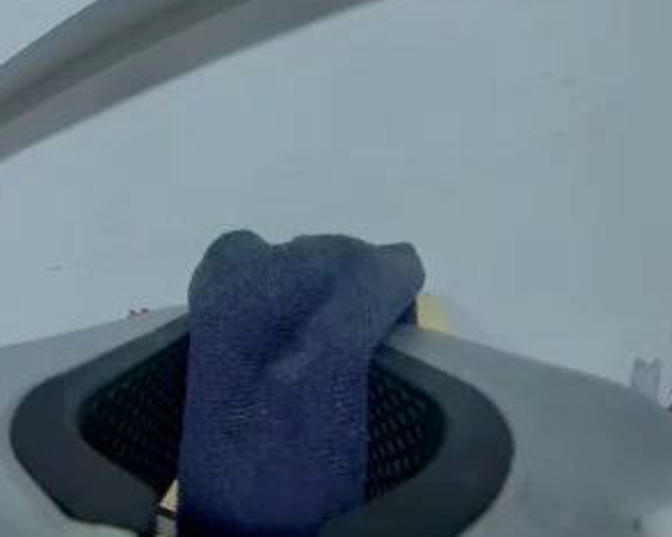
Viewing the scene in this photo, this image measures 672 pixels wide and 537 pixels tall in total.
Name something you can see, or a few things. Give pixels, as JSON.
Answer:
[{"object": "cloth", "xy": [291, 353]}]

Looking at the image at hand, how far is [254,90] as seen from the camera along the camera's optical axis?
1.898 ft

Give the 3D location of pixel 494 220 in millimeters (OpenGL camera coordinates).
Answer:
(311, 79, -667)

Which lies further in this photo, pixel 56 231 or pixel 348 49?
pixel 56 231

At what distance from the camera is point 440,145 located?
2.009 ft

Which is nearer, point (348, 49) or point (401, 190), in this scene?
point (348, 49)

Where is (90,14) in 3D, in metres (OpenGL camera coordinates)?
(-0.458, 0.442, -0.415)

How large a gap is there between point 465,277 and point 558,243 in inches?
8.13

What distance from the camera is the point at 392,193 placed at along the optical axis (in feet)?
2.136

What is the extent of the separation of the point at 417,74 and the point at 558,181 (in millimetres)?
355

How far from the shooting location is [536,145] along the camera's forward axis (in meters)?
0.607

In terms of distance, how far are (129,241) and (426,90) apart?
719mm

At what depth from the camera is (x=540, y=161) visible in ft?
2.030

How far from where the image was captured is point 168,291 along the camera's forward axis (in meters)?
0.761

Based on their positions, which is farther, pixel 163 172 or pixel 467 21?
pixel 163 172

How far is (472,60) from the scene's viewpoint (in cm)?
54.8

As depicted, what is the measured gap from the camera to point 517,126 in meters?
0.595

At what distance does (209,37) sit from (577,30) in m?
0.749
